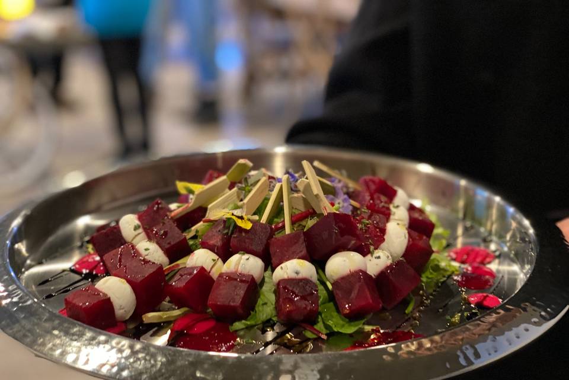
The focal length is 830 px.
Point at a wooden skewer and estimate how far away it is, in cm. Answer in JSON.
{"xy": [204, 196], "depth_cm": 41.1}
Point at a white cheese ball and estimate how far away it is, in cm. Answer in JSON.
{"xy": [118, 296], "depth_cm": 35.8}
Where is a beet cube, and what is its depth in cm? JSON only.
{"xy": [137, 276], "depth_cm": 36.5}
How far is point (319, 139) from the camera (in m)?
0.553
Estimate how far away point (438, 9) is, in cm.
55.0
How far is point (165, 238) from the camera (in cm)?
39.4
